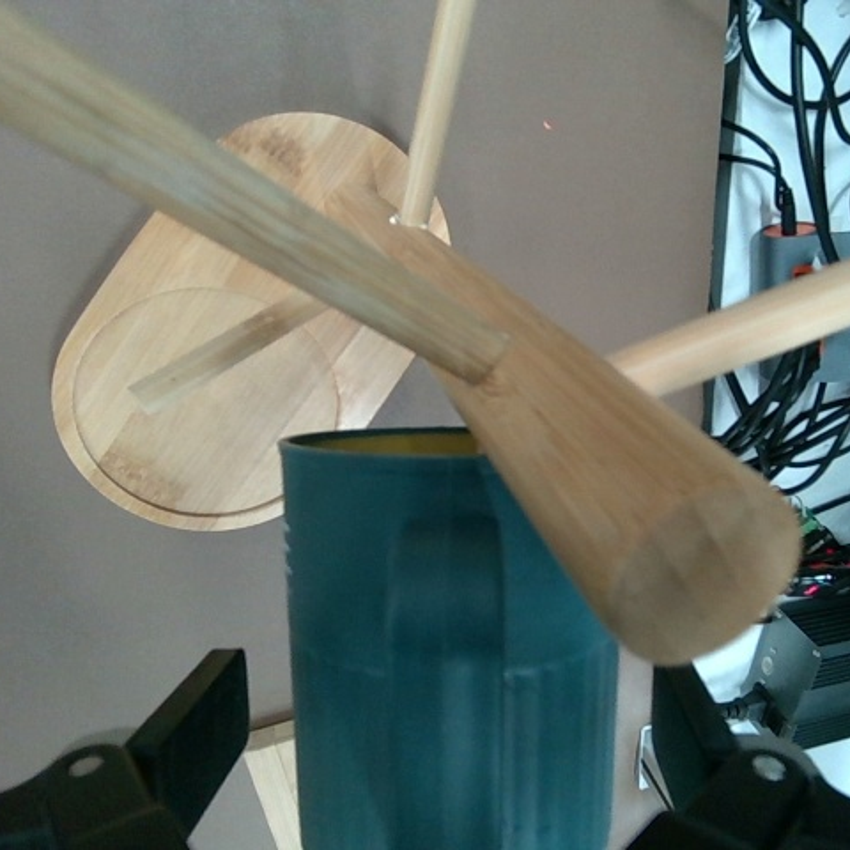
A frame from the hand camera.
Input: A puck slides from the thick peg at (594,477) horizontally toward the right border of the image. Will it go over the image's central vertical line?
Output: No
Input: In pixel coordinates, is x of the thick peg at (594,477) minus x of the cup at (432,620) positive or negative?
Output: Positive
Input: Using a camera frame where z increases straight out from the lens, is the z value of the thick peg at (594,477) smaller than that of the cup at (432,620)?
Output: Yes
